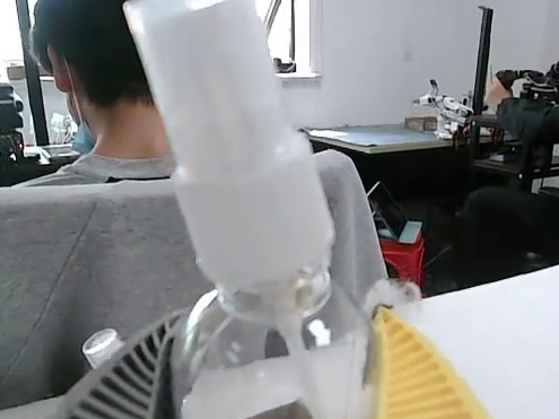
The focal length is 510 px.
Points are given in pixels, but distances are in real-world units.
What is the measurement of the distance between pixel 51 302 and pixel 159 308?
0.10 metres

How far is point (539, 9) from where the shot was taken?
11.003 feet

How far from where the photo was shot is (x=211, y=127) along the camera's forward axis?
75mm

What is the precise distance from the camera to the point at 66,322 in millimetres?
497

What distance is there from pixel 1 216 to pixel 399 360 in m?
0.45

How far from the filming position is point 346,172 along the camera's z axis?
0.61m

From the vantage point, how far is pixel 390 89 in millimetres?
3257

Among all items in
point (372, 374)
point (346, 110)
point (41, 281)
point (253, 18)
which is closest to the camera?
point (253, 18)

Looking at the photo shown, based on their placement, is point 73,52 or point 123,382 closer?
point 123,382

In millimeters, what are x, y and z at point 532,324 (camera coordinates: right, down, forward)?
(285, 130, 589)

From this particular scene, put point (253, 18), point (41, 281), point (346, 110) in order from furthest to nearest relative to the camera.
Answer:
1. point (346, 110)
2. point (41, 281)
3. point (253, 18)

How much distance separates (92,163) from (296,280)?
61.0 centimetres

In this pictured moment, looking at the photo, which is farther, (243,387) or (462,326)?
(462,326)

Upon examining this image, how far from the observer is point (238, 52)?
71mm

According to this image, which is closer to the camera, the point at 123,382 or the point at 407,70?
the point at 123,382

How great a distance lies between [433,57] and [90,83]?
9.932 feet

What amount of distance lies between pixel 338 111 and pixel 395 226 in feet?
4.72

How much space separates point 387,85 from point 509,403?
2.98m

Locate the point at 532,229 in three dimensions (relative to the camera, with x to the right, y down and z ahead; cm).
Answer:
(76.9, 6.2, 159.3)

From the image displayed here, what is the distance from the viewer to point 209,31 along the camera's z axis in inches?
2.73

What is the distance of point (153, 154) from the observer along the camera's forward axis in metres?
0.68

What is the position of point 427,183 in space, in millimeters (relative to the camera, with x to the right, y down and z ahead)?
(703, -123, 2467)

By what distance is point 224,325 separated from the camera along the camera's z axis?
9.3cm
